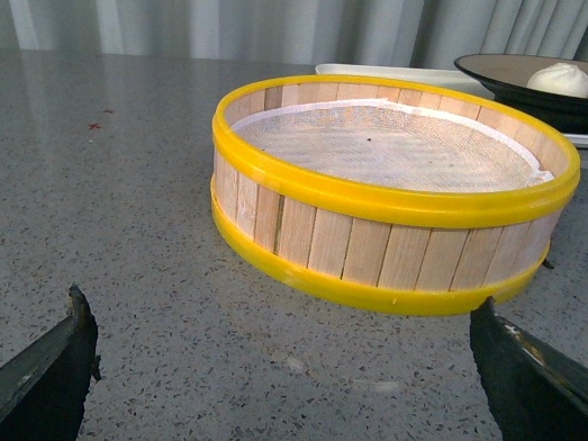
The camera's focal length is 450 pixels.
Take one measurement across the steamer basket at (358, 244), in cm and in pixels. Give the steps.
True size ≈ 18.1 cm
Edges: (215, 166), (556, 223)
Size in the image = √((556 − 215)² + (223 − 166)²) = 346 px
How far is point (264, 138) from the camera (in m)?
0.343
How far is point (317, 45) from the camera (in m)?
0.714
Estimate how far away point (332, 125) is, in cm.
37.4
